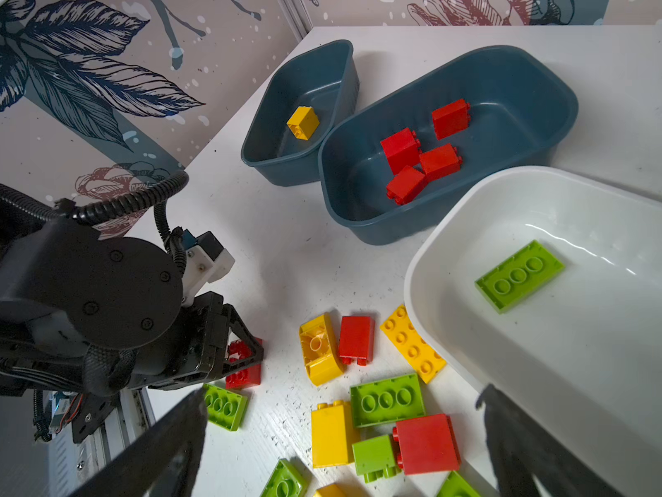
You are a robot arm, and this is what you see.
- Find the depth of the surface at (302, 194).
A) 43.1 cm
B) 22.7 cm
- A
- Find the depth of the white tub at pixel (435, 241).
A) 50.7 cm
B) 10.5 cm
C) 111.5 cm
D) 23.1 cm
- D
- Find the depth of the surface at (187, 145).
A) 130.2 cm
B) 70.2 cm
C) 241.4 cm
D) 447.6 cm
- B
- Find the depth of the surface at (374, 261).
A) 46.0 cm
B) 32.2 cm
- B
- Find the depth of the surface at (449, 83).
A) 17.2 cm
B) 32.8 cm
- B
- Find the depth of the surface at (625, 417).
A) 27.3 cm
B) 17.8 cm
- B
